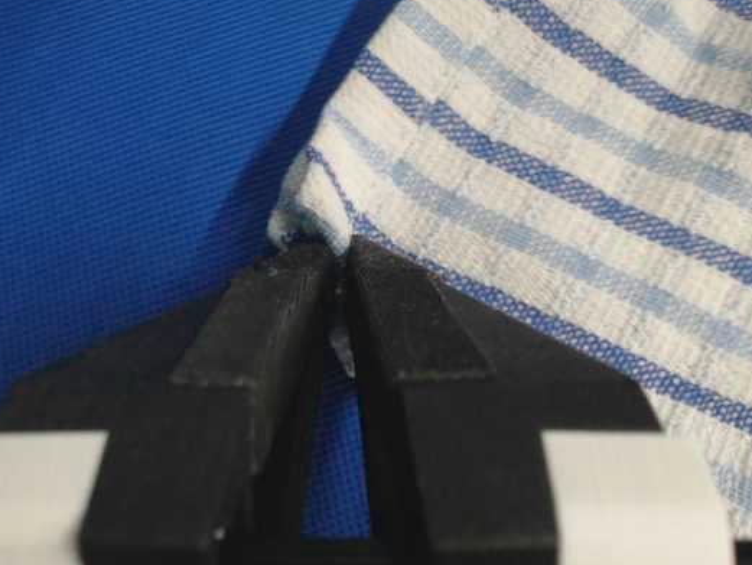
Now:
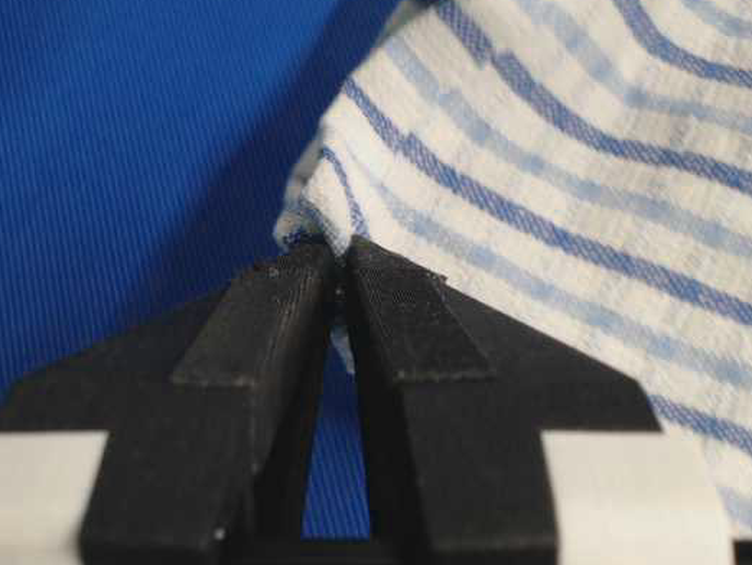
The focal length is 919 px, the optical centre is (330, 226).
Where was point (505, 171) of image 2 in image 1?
[551, 131]
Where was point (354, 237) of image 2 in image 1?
moved
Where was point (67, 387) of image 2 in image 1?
on the gripper
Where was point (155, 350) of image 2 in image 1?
on the gripper
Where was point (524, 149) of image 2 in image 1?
[574, 108]
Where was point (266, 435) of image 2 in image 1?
on the gripper
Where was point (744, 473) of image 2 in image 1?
out of view
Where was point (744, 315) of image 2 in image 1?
out of view
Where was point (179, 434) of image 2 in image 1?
on the gripper
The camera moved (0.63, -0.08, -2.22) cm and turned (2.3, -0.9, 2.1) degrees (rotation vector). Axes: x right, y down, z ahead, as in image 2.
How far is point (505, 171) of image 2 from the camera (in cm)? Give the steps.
Same point in image 1: (551, 131)
Lens distortion: small
Without the rotation = (551, 131) rotated by (-2.3, 0.9, -2.1) degrees = (563, 160)
Shift in x = 563 − 505 = 58 px
Pixels from centre = 563 − 330 = 233 px
Depth = (focal length × move right − pixels from centre × move ahead) / shift = (919 × 0.63 − 233 × (-2.22)) / 58 = (578.97 − (-517.26)) / 58 = 1096.23 / 58 = 18.9 cm
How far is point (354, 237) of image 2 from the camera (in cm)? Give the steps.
Same point in image 1: it moved, so can't triangulate
Depth by eye ≈ 16.0 cm
